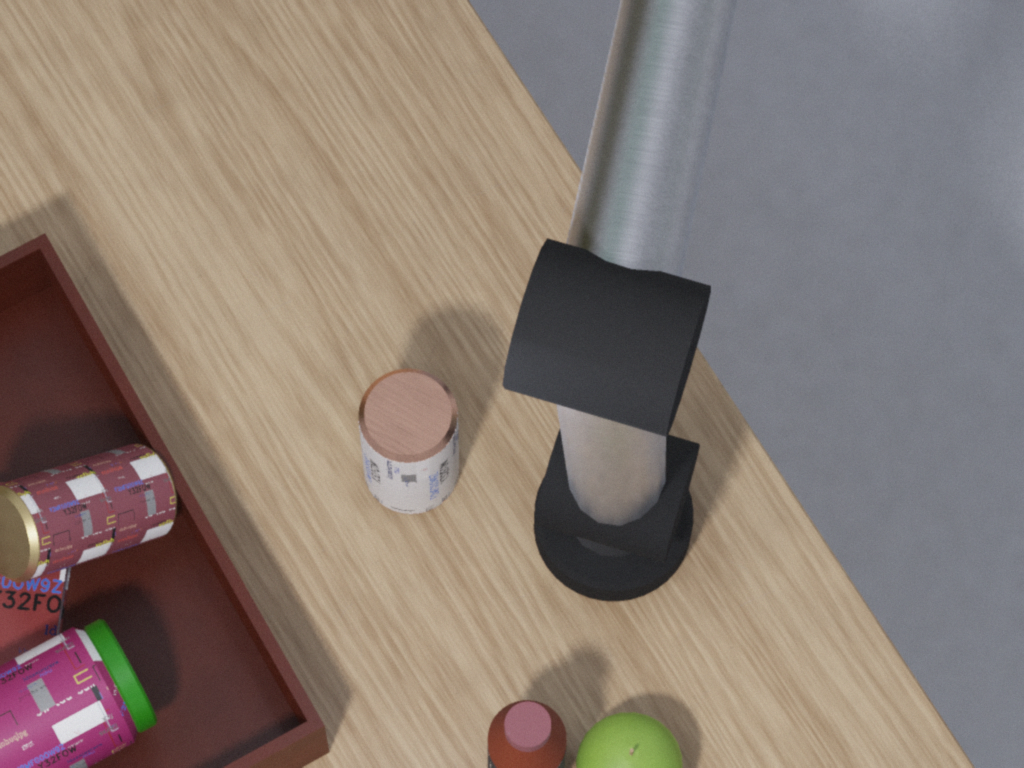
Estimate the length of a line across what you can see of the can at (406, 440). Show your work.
Real span ≈ 6.4 cm
Edge pixels: (361, 442), (458, 439)
Span in pixels = √((458 - 361)² + (442 - 439)²) = 97 px
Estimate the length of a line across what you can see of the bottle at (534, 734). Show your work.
Real span ≈ 5.1 cm
Edge pixels: (488, 734), (566, 734)
Span in pixels = 566 - 488 = 78 px
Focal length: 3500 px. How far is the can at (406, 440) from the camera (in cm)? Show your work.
Depth = focal length × real span / span in pixels = 3500 × 6.4 / 97 = 230.9 cm
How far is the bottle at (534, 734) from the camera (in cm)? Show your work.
Depth = focal length × real span / span in pixels = 3500 × 5.1 / 78 = 228.8 cm
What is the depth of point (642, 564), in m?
2.371
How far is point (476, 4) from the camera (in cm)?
330.9
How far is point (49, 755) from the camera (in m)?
2.263
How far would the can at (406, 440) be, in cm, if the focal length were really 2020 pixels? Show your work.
Depth = focal length × real span / span in pixels = 2020 × 6.4 / 97 = 133.3 cm
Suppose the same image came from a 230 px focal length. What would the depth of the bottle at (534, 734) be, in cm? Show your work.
Depth = focal length × real span / span in pixels = 230 × 5.1 / 78 = 15.0 cm
